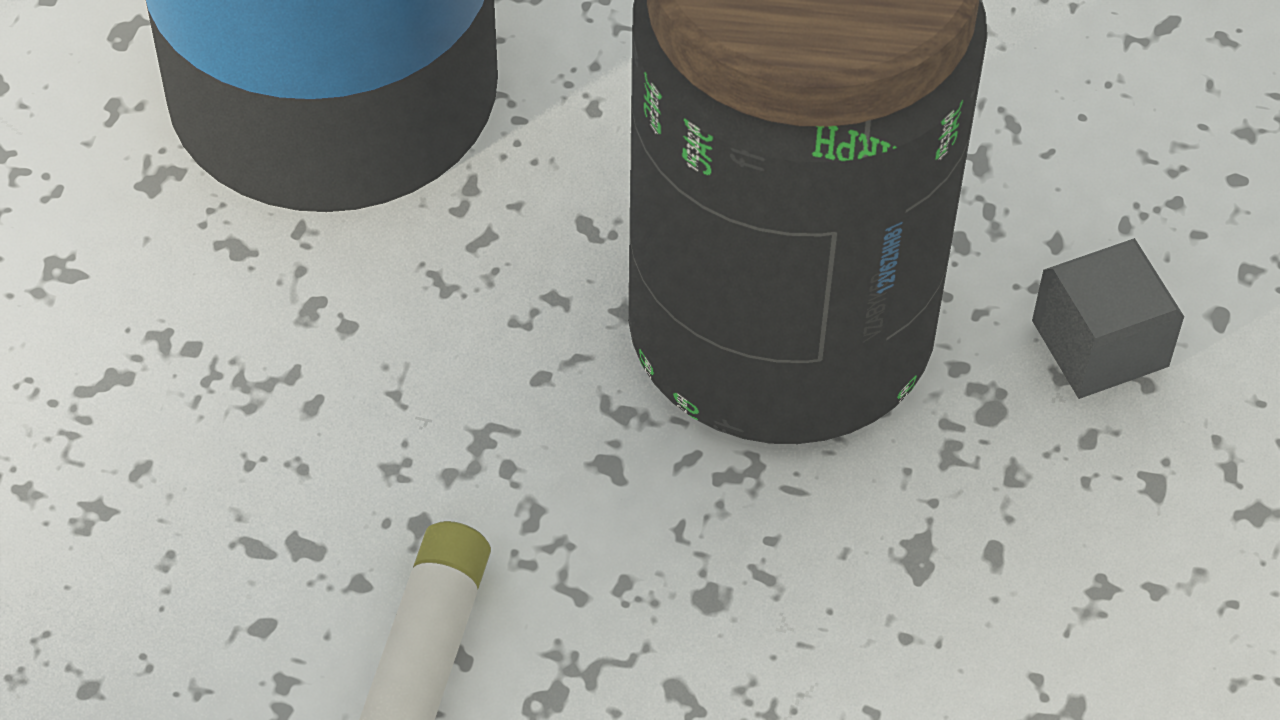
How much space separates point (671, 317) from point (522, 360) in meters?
0.050

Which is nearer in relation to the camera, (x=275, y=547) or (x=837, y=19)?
(x=837, y=19)

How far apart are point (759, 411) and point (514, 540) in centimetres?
5.7

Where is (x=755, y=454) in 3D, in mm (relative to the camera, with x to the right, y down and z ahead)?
(24, 20, 595)

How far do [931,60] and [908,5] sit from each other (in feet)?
0.036

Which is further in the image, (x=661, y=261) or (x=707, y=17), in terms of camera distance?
(x=661, y=261)

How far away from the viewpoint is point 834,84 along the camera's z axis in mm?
496

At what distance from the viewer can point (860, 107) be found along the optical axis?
50.2cm

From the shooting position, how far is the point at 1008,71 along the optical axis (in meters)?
0.654

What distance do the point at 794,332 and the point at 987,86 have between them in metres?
0.122

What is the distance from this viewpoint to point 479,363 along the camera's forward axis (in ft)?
1.993

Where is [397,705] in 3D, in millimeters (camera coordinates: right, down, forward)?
(-47, 67, 547)

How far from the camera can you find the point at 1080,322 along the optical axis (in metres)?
0.589

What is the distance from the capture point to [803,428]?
585 mm

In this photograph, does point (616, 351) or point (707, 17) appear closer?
point (707, 17)

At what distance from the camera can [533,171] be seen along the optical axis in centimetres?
63.6

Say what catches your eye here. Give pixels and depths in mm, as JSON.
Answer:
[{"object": "block", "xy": [1107, 318], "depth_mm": 589}]

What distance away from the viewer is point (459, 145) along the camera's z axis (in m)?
0.633
